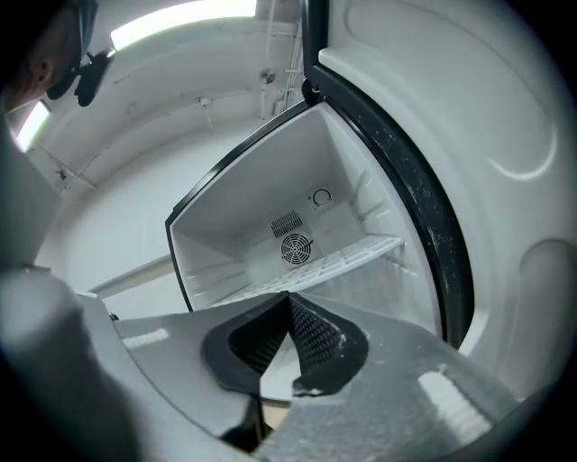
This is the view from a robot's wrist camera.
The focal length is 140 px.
How far back from the lens is point [332, 251]?
321 millimetres.
Tell me how far into the scene point [208, 163] sits, measured from the camera.
1363 millimetres.
Range to point [251, 275]?
391 millimetres.
Next: point [250, 124] or point [295, 254], which is closer to the camera?
Point [295, 254].
